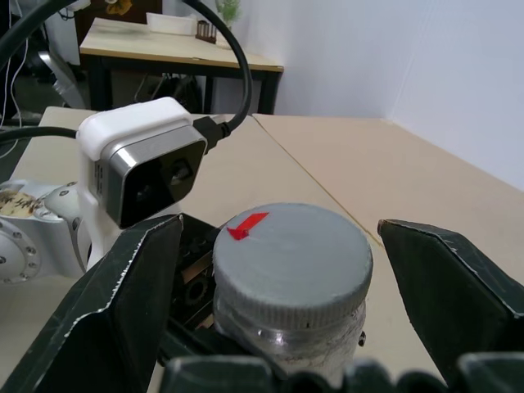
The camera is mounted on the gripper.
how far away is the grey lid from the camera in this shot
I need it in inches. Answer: 3
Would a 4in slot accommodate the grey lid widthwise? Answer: Yes.
